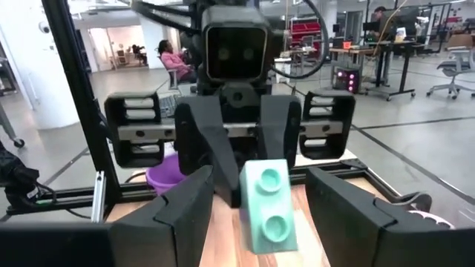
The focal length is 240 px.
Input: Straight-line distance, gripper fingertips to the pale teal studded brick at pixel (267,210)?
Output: 0.03 m.
